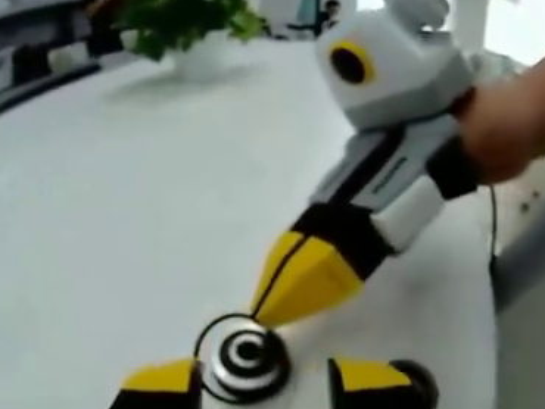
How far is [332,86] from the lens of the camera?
171mm

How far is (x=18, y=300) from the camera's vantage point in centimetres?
18.1

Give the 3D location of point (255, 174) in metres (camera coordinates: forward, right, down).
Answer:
(0.339, -0.018, -0.033)

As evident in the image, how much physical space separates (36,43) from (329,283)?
9.355ft

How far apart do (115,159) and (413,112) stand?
361 mm

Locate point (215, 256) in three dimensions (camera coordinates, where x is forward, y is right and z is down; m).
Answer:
(0.237, -0.044, 0.040)

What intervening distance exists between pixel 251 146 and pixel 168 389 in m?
0.345

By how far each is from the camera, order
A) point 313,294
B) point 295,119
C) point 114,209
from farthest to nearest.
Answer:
point 295,119, point 114,209, point 313,294

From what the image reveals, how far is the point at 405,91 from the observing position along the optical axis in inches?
5.31

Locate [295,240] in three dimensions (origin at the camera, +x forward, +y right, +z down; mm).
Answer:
(150, 11, 17)

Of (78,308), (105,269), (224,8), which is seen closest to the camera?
(78,308)

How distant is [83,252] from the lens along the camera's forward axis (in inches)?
9.17

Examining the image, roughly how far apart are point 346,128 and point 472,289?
314 mm

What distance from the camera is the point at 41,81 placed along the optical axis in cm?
157.7

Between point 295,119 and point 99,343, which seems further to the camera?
point 295,119

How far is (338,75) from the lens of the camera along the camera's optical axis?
0.160 m

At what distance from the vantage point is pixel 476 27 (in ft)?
11.316

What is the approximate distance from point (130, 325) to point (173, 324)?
3.0 cm

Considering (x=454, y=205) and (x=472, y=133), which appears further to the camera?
(x=454, y=205)

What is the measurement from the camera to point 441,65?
0.120 metres

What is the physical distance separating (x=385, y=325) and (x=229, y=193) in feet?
0.633

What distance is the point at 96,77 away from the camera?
3.013 ft

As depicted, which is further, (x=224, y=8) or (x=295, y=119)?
(x=224, y=8)
